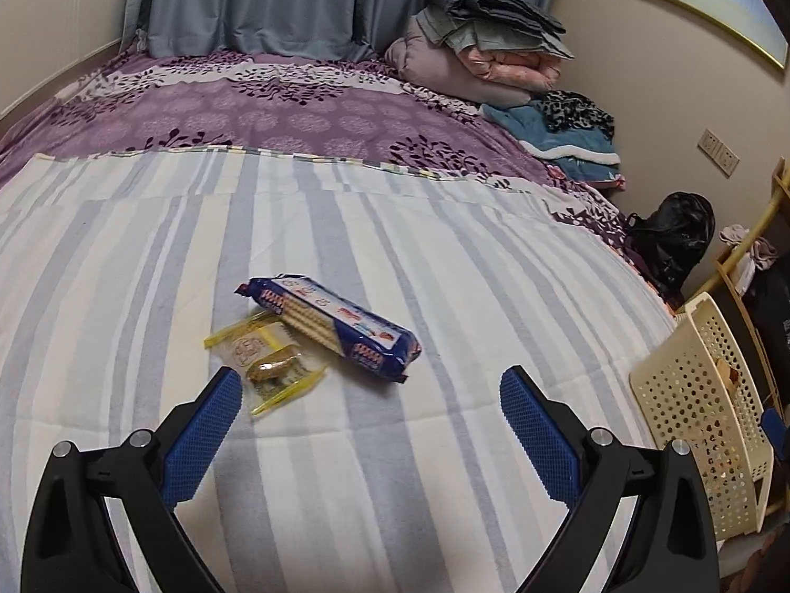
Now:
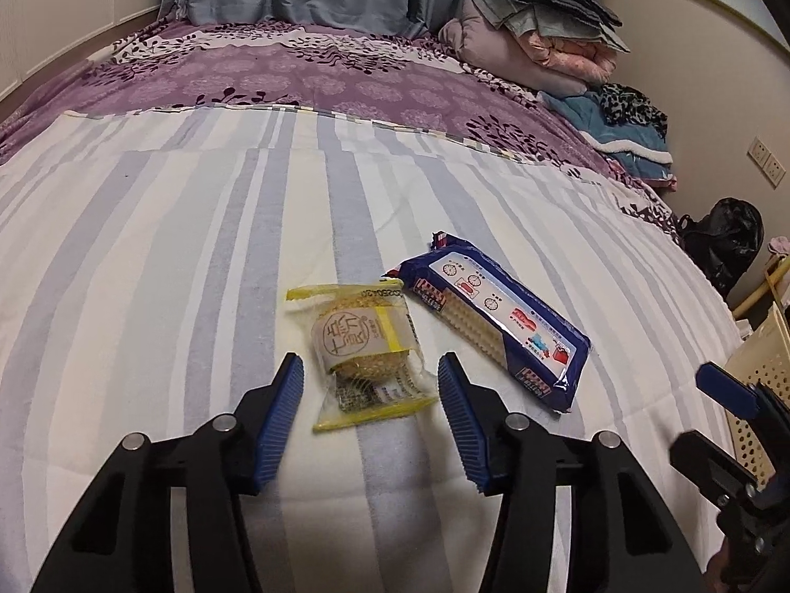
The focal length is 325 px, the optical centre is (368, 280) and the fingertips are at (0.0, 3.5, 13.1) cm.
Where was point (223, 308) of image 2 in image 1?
[139, 322]
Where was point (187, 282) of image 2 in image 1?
[121, 304]
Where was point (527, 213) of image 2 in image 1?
[402, 233]
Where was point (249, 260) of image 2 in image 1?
[160, 286]
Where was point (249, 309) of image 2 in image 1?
[155, 322]
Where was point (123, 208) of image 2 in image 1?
[82, 250]
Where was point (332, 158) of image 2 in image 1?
[238, 200]
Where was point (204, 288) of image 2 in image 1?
[130, 307]
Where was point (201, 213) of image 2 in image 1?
[133, 253]
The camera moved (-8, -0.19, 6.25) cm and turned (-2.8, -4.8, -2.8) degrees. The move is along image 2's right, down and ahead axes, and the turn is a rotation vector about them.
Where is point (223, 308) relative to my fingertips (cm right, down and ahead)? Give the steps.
Same point in image 1: (139, 322)
Lens distortion: too large to triangulate
Depth ≈ 14.3 cm
Right of the camera ≈ -6.9 cm
Down from the camera ≈ 1.3 cm
Offset = (right, down, depth) - fingertips = (-6.9, 1.3, 14.3) - (0.0, 3.5, 13.1) = (-6.9, -2.2, 1.2) cm
Between the fingers? no
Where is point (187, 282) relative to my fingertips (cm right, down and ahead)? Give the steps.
Same point in image 1: (121, 304)
Lens distortion: too large to triangulate
Depth ≈ 14.8 cm
Right of the camera ≈ -9.2 cm
Down from the camera ≈ 0.1 cm
Offset = (right, down, depth) - fingertips = (-9.2, 0.1, 14.8) - (0.0, 3.5, 13.1) = (-9.2, -3.4, 1.7) cm
Between the fingers? no
